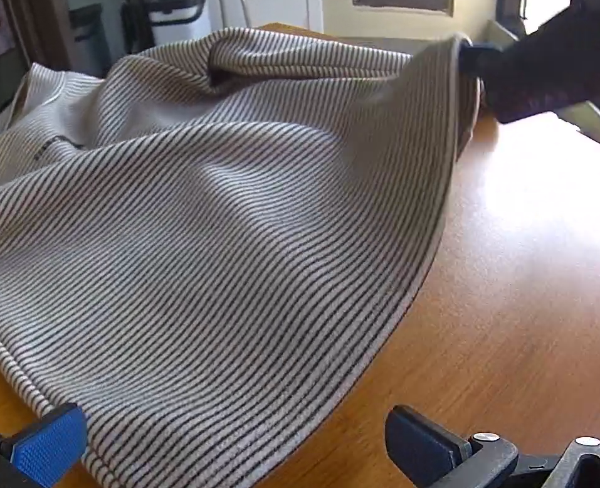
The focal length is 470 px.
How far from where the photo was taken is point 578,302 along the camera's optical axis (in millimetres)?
205

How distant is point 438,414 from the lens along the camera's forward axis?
16.3 cm

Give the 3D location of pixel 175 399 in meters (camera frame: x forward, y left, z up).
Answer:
(0.151, 0.042, -0.053)

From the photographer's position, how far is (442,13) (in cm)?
179.9

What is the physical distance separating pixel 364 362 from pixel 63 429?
9.9cm

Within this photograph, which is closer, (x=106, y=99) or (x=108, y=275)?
(x=108, y=275)

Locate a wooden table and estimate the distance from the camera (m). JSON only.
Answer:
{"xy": [546, 283], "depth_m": 0.214}

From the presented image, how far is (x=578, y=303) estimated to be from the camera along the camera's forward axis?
0.204 metres

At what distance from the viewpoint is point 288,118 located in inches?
11.01

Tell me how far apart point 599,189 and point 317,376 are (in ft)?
0.844

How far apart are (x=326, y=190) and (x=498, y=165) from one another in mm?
142

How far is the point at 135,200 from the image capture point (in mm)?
244

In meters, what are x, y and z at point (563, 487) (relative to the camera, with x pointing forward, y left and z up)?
(0.067, -0.049, -0.041)

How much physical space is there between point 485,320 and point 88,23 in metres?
1.645

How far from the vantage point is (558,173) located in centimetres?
29.2

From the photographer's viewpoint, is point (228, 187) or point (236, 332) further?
point (228, 187)

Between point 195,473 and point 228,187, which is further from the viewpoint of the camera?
point 228,187

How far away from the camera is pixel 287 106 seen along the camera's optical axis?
0.934 feet
